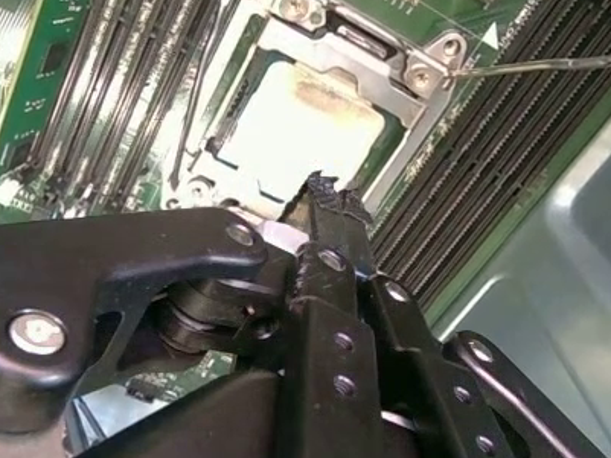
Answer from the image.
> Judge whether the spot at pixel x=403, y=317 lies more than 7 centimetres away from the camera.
yes
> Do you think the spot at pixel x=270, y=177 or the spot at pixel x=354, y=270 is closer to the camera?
spot at pixel x=354, y=270
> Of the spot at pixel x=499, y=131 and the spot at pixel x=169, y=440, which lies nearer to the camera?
spot at pixel x=169, y=440
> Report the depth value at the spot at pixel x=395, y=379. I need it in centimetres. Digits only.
10.2
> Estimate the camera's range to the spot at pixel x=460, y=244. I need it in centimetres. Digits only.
23.3
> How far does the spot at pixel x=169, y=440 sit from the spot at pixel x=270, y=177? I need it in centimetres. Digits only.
14.8
